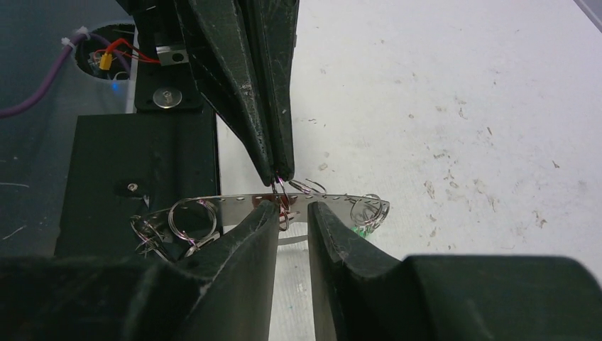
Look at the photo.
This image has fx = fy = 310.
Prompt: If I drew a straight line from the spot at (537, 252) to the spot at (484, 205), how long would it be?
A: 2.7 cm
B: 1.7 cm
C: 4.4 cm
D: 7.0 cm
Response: D

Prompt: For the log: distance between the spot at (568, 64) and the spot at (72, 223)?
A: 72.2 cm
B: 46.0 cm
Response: A

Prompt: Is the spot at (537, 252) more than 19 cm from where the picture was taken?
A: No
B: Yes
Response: B

